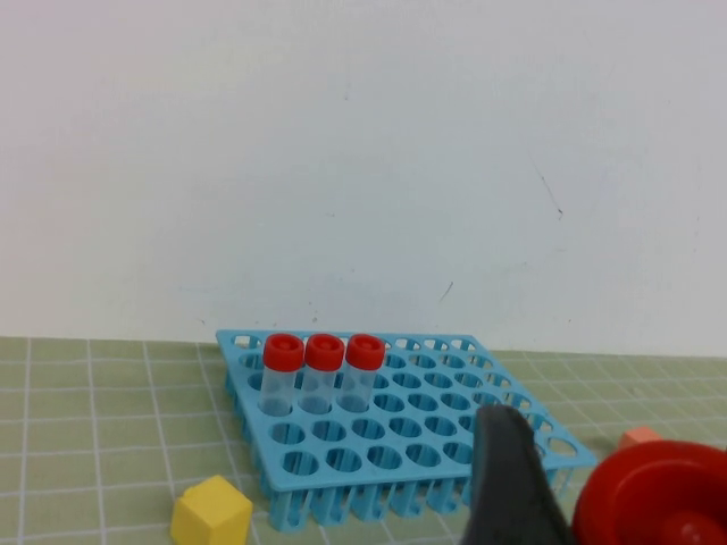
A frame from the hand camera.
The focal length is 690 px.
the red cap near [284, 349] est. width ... 30 mm.
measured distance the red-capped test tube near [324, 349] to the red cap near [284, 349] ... 33 mm.
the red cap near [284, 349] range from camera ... 522 mm.
